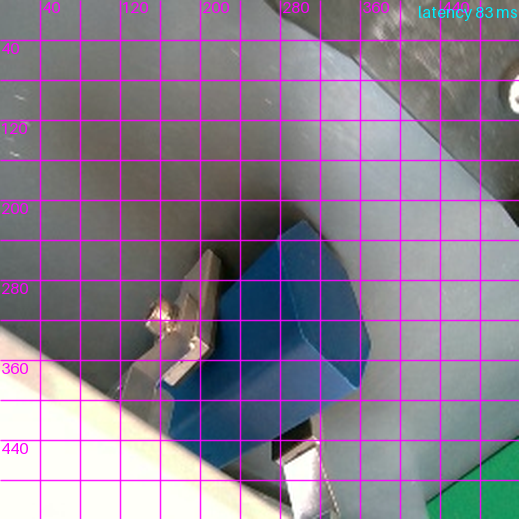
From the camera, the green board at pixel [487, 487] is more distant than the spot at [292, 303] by 10.8 cm.
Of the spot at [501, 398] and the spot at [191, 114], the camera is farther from the spot at [501, 398].
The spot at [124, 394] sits 8.8 cm from the camera.
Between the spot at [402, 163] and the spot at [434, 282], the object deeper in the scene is the spot at [434, 282].
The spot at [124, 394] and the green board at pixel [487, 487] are 22.9 cm apart.
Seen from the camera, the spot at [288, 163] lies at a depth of 12.0 cm.
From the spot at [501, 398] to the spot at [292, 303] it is 15.8 cm.
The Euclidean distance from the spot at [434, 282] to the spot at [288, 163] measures 7.9 cm.
